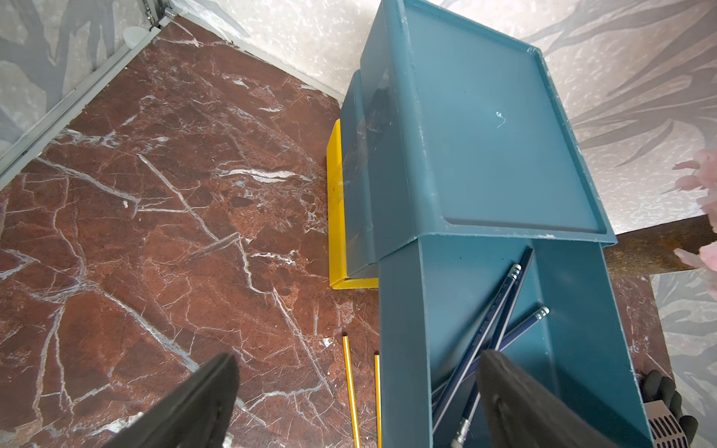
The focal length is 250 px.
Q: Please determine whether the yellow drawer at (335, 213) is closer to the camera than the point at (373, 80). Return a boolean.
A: false
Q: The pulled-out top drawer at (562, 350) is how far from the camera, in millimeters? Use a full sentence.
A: In camera coordinates, the pulled-out top drawer at (562, 350) has a depth of 234 millimeters.
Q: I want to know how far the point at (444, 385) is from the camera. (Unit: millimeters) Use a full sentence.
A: Looking through the camera, the point at (444, 385) is about 194 millimeters away.
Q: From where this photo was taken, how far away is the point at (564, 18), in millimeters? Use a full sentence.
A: The estimated depth of the point at (564, 18) from the camera is 318 millimeters.
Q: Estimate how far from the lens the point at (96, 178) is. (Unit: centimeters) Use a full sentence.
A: The z-distance from the camera to the point at (96, 178) is 29.0 centimeters.
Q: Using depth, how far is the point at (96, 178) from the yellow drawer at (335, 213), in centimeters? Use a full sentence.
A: Measured point to point, the point at (96, 178) and the yellow drawer at (335, 213) are 27.8 centimeters apart.
